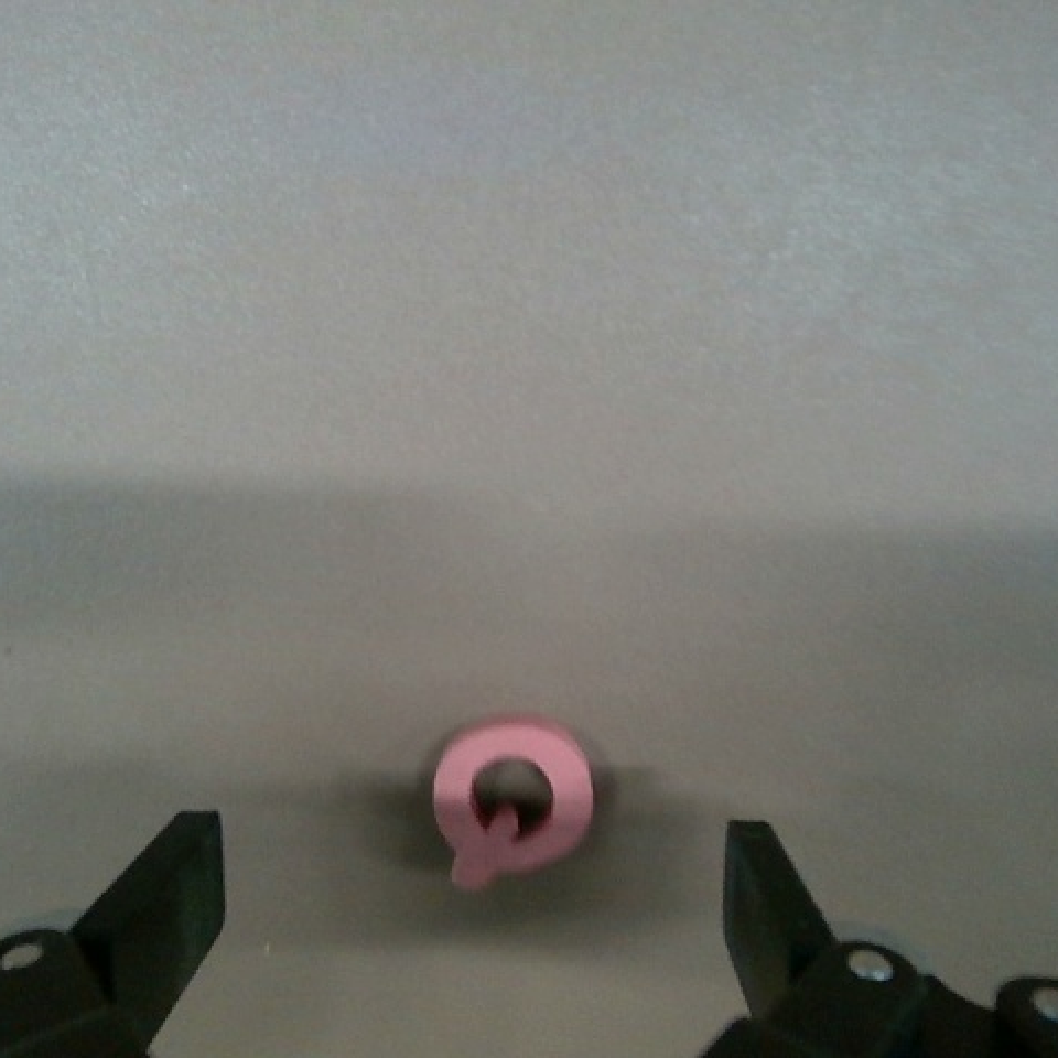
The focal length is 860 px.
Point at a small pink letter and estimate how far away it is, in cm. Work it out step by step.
Pixel: (490, 849)
Edge pixels: (436, 818), (589, 776)
Size in the image = √((589 - 436)² + (818 - 776)²) = 159 px
Real size ≈ 3.2 cm
Distance = focal length × real size / size in the image = 860 × 3.2 / 159 = 17.3 cm
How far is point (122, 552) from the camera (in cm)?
17.1
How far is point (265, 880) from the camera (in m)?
0.185
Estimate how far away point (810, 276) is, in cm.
16.2
